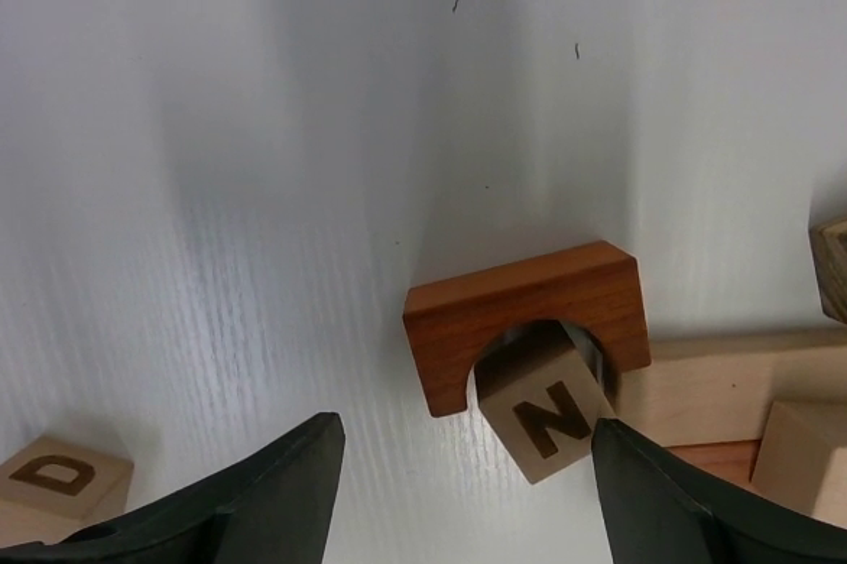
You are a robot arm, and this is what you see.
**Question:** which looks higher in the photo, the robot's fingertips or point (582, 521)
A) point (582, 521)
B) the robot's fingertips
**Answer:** B

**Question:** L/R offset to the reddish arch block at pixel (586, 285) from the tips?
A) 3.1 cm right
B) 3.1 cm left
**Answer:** A

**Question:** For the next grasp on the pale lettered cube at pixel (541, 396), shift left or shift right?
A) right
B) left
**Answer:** A

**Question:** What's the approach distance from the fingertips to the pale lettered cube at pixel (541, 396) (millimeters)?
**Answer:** 8 mm

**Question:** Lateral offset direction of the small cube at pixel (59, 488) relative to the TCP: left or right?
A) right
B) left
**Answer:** B

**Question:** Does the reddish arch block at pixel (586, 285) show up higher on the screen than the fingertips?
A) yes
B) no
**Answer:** A

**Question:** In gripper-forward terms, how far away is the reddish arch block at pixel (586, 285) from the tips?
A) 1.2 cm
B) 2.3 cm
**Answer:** B

